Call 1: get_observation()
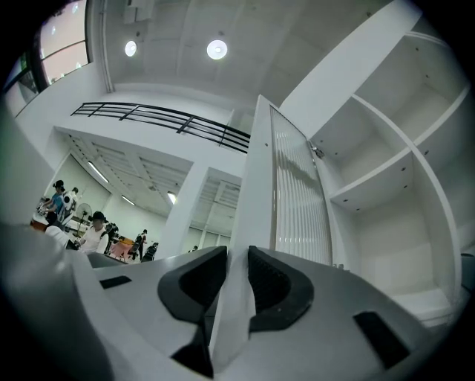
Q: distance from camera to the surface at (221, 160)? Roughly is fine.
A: 5 feet.
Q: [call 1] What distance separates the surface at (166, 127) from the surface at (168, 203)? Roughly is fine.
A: 9 feet.
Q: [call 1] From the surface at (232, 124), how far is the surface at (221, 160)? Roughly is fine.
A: 8 feet.
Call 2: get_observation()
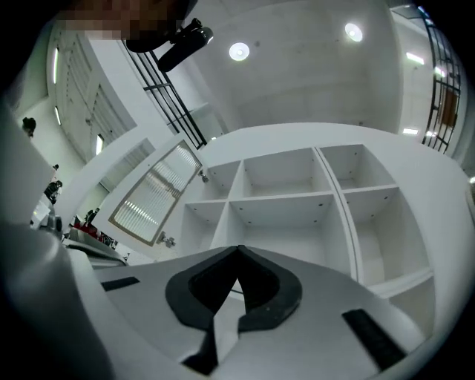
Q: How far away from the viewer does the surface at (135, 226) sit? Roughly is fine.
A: 1 foot.
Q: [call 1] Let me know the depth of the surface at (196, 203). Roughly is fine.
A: 4 feet.
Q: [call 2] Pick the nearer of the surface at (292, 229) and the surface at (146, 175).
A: The surface at (146, 175).
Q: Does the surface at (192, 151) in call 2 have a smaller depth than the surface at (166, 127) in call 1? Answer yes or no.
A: Yes.
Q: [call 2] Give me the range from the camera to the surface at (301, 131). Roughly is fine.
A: 4 feet.
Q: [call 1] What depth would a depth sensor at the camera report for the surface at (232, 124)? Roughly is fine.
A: 11 feet.
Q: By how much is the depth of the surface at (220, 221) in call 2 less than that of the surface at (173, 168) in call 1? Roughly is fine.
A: 5 feet.
